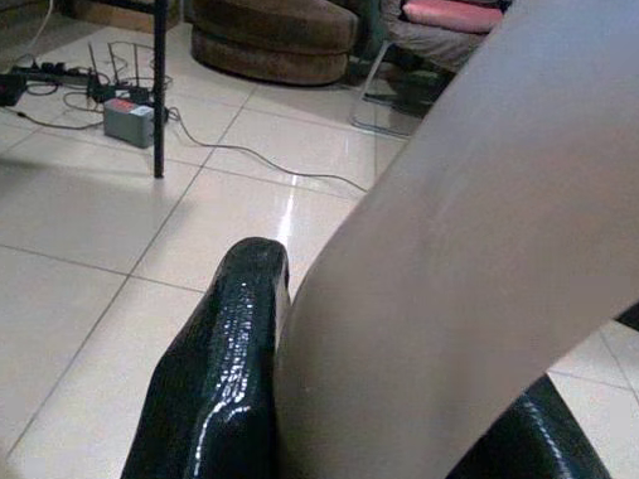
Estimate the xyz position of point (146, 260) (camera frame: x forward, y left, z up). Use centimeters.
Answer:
(103.9, 35.7, -4.3)

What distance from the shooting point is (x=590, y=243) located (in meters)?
0.05

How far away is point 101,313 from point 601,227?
0.97m

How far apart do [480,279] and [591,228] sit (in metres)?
0.01

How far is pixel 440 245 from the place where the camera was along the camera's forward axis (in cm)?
6.2

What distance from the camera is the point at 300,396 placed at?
0.06 meters

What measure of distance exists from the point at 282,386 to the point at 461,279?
25 mm

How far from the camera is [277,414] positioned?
64 millimetres

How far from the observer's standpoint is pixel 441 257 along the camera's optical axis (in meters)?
0.06

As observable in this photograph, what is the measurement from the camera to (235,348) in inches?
2.39

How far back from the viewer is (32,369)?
799mm

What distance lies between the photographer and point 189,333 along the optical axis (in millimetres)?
64

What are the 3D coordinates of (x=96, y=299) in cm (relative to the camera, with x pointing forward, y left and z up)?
(93.1, 41.4, -11.1)

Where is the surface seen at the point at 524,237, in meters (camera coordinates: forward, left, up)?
(0.056, -0.022, 0.000)

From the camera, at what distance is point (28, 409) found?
749 millimetres

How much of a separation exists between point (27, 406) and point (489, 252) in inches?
34.17
